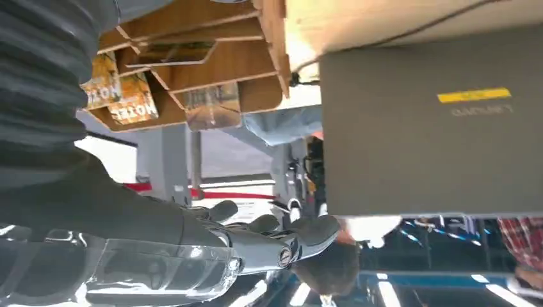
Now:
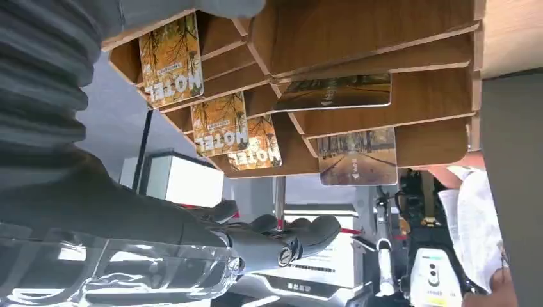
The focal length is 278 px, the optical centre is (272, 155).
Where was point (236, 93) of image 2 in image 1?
[107, 54]
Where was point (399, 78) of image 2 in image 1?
[236, 46]
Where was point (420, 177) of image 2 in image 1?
[323, 143]
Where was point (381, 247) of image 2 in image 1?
[292, 206]
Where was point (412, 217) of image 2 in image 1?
[316, 177]
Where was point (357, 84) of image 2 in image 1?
[192, 48]
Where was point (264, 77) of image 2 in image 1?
[125, 40]
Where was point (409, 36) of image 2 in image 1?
[221, 15]
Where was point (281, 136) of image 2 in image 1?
[157, 93]
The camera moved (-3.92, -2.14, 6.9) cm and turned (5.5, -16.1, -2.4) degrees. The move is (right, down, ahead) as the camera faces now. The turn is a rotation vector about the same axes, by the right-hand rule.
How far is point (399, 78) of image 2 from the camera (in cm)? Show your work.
Match in image 1: (236, 46)
Lens distortion: small
With the camera's turn undone = (236, 46) rotated by (-5.5, 16.1, 2.4) degrees = (319, 76)
Disparity in x = 319 - 399 = -80 px
Pixels from centre = 319 - 272 = 47 px
Depth = (focal length · move right - pixels from centre · move ahead) / disparity = (278 · (-3.92) - 47 · 6.9) / (-80) = (-1089.76 - 324.3) / (-80) = -1414.06 / (-80) = 17.7 cm
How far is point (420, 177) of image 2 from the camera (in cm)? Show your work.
Match in image 1: (323, 143)
Lens distortion: small
With the camera's turn undone = (323, 143) rotated by (-5.5, 16.1, 2.4) degrees = (411, 174)
Disparity in x = 411 - 420 = -9 px, too small to triangulate
Estimated depth ≈ 203.4 cm
